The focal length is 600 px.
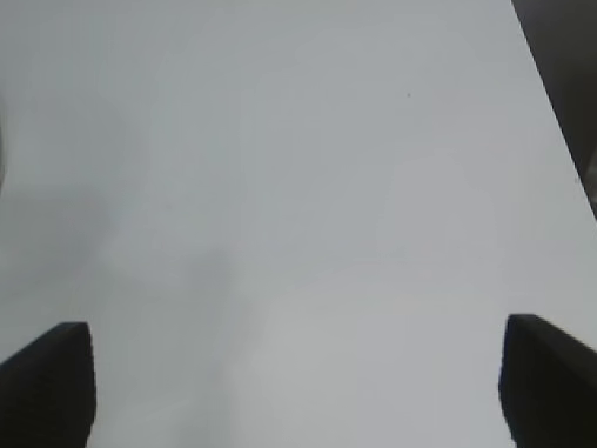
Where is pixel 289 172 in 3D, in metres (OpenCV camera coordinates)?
(-0.006, -0.038, 0.437)

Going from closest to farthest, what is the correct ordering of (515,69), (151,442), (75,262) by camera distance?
1. (151,442)
2. (75,262)
3. (515,69)

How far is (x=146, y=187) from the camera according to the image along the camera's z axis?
421 millimetres

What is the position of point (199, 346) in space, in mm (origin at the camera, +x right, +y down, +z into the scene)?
(-56, 69, 342)

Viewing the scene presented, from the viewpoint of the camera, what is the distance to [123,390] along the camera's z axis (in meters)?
0.324

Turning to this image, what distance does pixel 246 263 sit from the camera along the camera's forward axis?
38.2cm

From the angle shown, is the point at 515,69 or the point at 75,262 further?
the point at 515,69

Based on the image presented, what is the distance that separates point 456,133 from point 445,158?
3.1cm

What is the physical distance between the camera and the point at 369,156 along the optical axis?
1.483 ft

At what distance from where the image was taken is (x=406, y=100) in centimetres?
49.8

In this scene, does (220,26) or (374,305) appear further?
(220,26)

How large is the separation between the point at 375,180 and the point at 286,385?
171mm

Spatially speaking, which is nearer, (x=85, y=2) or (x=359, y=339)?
(x=359, y=339)

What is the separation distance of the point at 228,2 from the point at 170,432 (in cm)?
42.6

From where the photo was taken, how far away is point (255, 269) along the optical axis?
1.243 ft

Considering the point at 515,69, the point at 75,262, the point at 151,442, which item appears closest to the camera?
the point at 151,442

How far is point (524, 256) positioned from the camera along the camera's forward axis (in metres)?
0.396

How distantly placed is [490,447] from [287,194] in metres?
0.202

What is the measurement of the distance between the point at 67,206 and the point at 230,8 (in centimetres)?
27.8

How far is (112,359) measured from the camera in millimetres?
335

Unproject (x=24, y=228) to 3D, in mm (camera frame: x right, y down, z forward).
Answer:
(-178, 3, 391)

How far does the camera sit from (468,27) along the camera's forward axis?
0.575m

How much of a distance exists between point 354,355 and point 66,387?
251 millimetres
